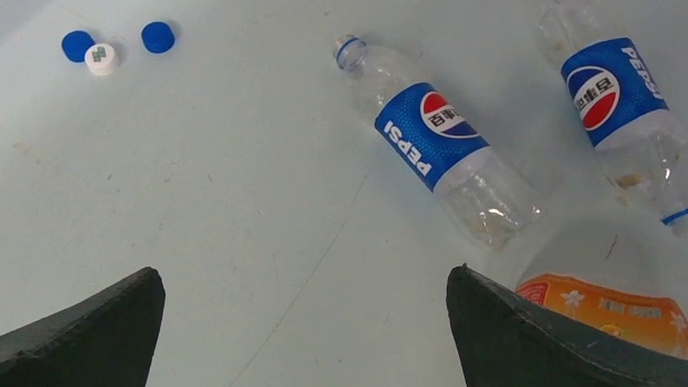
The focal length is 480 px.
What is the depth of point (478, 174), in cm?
35.5
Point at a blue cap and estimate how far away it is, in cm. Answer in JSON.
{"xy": [158, 39], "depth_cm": 46.1}
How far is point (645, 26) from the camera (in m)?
0.47
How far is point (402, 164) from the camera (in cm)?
41.6
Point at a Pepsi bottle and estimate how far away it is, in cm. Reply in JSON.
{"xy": [489, 200], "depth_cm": 35.7}
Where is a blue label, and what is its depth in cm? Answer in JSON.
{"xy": [610, 83], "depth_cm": 38.2}
